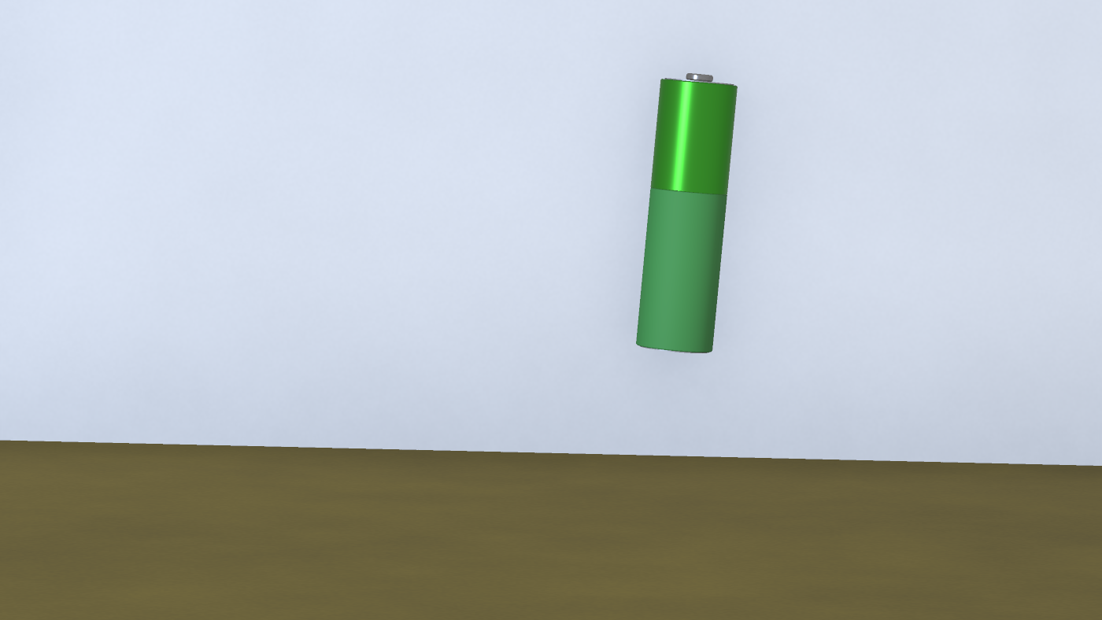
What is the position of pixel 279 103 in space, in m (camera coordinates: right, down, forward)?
(-0.051, -0.039, 0.604)

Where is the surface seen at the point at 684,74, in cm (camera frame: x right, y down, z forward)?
(2.5, -4.4, 60.4)

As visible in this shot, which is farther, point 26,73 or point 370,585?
point 26,73

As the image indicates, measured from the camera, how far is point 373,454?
59.9cm

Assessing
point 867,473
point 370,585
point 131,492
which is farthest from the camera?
point 867,473

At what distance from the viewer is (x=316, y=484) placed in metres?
0.55

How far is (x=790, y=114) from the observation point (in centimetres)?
60.4

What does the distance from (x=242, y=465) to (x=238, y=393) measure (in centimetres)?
3.3

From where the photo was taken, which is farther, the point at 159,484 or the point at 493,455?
the point at 493,455

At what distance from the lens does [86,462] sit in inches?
22.70

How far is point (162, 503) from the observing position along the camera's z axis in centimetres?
52.2

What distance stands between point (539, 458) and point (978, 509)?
0.312ft

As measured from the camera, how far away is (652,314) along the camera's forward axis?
0.59 m

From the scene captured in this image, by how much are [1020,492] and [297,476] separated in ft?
0.41

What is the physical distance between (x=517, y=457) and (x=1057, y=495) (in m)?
0.10

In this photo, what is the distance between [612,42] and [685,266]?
0.05 metres

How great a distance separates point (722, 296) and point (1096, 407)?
0.07m

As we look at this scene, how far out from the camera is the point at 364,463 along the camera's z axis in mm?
585

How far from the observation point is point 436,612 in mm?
421

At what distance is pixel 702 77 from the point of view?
59.4 centimetres

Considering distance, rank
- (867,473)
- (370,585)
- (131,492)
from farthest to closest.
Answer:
(867,473), (131,492), (370,585)

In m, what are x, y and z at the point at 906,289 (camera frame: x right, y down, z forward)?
(0.067, -0.004, 0.606)
